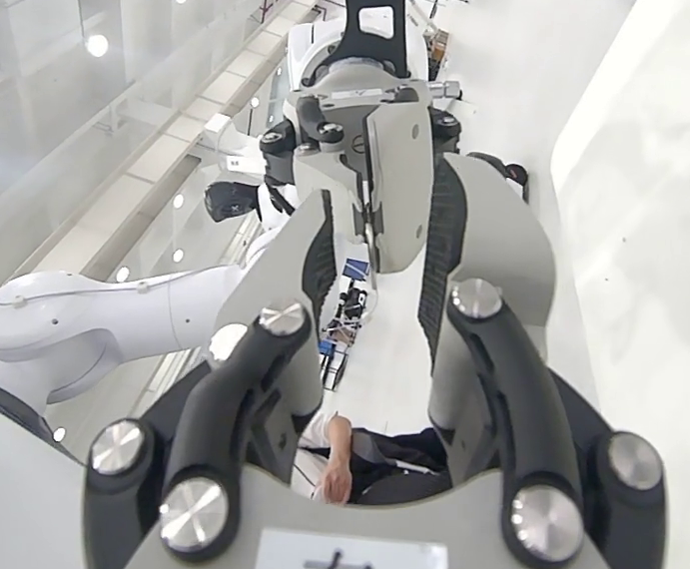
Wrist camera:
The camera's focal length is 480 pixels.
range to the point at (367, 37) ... 0.234 metres
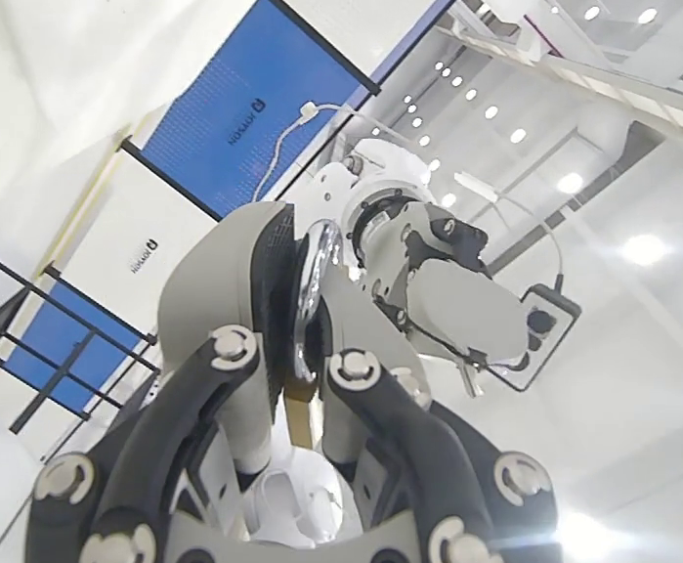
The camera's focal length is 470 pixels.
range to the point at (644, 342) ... 8.616 metres
